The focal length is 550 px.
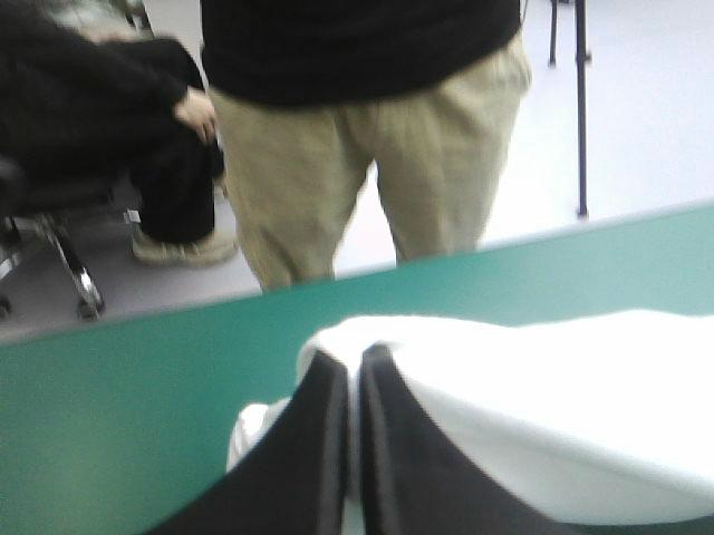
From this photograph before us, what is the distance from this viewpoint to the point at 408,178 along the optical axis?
2.193 feet

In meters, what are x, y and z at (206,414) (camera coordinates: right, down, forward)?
(-0.091, 0.109, 0.346)

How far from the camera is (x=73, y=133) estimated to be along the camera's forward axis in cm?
114.3

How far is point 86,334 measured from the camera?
39.9cm

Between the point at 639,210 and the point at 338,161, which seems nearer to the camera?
the point at 338,161

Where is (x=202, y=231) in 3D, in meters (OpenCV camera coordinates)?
(-0.426, -0.025, 1.569)

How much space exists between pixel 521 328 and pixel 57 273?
5.713 feet

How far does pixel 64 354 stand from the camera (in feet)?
1.267

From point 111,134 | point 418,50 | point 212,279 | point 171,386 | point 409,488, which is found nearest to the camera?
point 409,488

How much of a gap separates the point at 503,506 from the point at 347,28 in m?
0.502

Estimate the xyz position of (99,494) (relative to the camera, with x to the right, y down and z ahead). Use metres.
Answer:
(-0.142, 0.144, 0.314)

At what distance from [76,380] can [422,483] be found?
0.363m

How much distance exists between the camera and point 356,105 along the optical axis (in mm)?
580

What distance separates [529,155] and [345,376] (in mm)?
1708

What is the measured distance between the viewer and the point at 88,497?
0.313 m

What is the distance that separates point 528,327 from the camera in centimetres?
38.2

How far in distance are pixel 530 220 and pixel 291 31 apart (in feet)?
3.704

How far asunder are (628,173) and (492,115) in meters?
1.121

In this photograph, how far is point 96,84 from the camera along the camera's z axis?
3.656 ft

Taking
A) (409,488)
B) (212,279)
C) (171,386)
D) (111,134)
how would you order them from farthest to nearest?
(212,279) → (111,134) → (171,386) → (409,488)

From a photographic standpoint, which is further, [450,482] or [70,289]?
[70,289]

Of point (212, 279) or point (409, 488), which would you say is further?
point (212, 279)

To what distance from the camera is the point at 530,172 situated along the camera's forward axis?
5.379 feet
